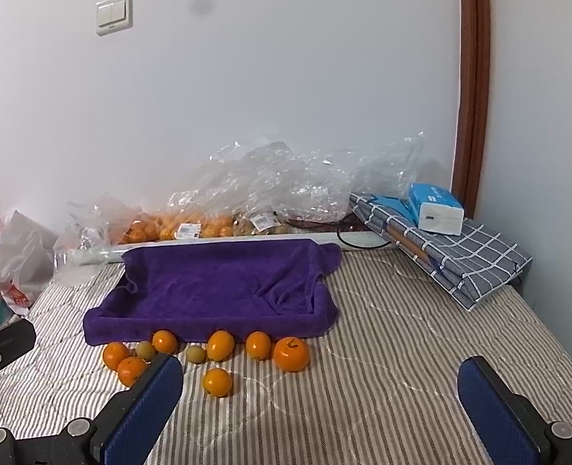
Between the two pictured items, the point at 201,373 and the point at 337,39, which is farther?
the point at 337,39

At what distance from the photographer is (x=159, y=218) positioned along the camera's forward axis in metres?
0.717

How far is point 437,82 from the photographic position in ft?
2.189

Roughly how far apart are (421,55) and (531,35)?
0.265 m

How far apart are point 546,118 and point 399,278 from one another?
0.414 meters

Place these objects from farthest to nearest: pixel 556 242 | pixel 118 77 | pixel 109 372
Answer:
pixel 118 77 → pixel 556 242 → pixel 109 372

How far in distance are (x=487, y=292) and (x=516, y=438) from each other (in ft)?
1.466

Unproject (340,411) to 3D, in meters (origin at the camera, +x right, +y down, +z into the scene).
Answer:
(0.056, 0.192, 0.320)

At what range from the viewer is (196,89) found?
2.146 ft

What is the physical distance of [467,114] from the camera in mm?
667

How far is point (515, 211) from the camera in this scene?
0.578 m

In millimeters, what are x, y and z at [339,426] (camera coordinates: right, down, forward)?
(52, 201, 302)

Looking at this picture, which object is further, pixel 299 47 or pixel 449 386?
pixel 299 47

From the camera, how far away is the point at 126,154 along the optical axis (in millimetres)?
698

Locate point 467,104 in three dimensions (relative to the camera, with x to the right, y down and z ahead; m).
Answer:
(0.412, -0.309, 0.657)

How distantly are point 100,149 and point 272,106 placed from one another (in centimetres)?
41.1

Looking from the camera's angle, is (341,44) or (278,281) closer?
(278,281)

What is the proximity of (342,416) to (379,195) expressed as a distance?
0.486 metres

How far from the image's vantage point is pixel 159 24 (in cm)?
58.1

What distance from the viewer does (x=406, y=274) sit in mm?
545

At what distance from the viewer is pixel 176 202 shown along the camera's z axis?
713 millimetres

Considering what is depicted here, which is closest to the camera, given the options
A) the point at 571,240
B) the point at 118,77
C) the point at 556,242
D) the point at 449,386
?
the point at 449,386

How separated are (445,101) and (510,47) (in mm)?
218
